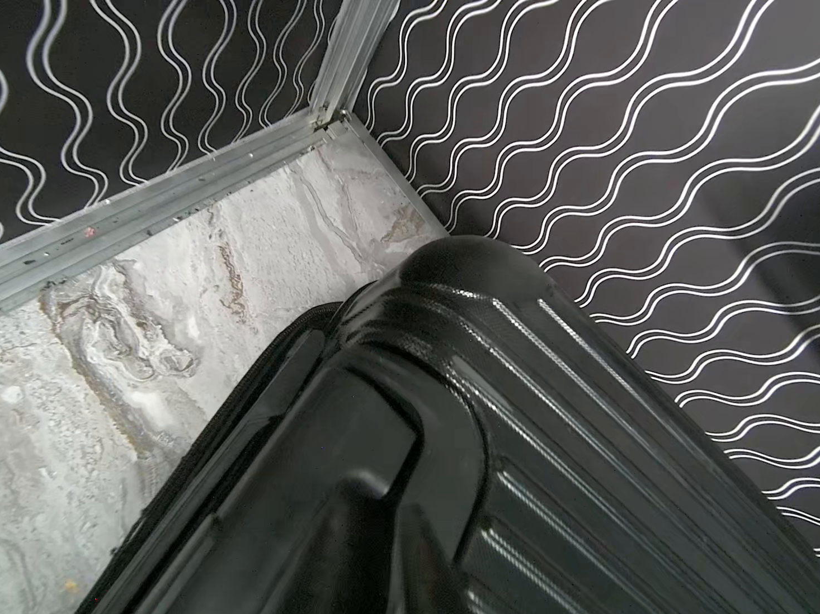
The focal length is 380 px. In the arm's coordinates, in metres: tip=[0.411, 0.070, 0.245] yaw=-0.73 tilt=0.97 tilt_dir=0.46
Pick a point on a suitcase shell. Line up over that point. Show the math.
Suitcase shell: at (574, 463)
Where the gripper would land: (378, 534)
Gap right in the image ≈ 0.096 m
Gap up in the image ≈ 0.019 m
Image right, in the arm's axes = (cos(yaw), sin(yaw)) = (cos(-0.73), sin(-0.73)) = (0.745, -0.667)
Image up, in the arm's axes = (-sin(yaw), cos(yaw)) = (0.667, 0.745)
Move = gap right × image right + gap up × image up = 0.096 × (0.745, -0.667) + 0.019 × (0.667, 0.745) = (0.084, -0.050) m
Goal = tip + move = (0.411, 0.070) + (0.084, -0.050) = (0.495, 0.020) m
Length of the move = √(0.084² + (-0.050)²) = 0.098 m
Already lined up (within 0.02 m)? 0.098 ≥ 0.02, so no
